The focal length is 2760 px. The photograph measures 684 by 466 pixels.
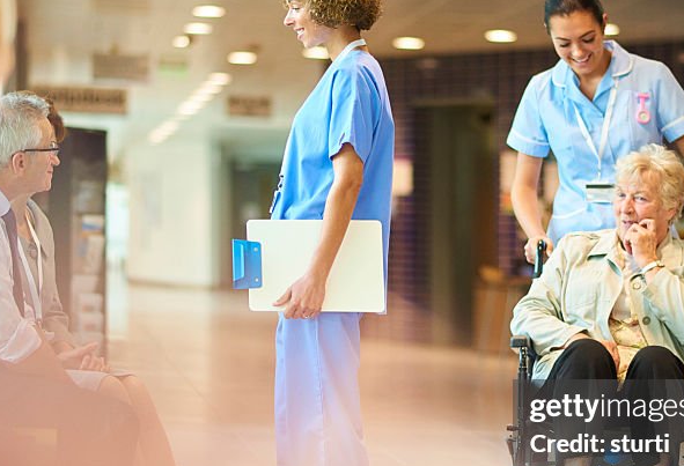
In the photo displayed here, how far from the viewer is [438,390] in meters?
16.7

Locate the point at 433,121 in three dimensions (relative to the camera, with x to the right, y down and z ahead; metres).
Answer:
(0.89, -1.08, 26.97)

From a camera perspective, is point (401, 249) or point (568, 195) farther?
point (401, 249)

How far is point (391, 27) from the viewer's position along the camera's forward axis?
21941mm

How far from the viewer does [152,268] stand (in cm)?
5812

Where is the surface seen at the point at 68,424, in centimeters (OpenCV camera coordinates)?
(-55, 39, 561)

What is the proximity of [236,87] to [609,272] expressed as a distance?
26467mm

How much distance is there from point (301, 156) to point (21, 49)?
48.3ft

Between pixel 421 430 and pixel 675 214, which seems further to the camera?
pixel 421 430

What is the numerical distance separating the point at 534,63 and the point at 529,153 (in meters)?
16.9

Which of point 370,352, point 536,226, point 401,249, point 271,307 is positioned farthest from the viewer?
point 401,249

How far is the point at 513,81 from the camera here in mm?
24914

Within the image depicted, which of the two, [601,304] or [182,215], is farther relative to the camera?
[182,215]

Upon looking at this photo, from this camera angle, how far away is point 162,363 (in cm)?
1905

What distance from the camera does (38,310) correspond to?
19.4 feet

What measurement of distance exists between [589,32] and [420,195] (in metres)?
19.8

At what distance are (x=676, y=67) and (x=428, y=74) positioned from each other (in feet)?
11.1

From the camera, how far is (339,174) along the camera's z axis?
595cm

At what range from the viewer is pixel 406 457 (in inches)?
450

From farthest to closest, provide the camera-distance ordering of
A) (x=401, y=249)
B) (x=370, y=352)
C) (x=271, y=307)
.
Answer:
(x=401, y=249) → (x=370, y=352) → (x=271, y=307)

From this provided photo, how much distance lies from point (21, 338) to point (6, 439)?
2.32m

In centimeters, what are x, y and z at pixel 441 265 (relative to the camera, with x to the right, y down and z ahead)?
(98, 32, 2730)

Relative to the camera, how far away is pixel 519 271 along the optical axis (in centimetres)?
2168
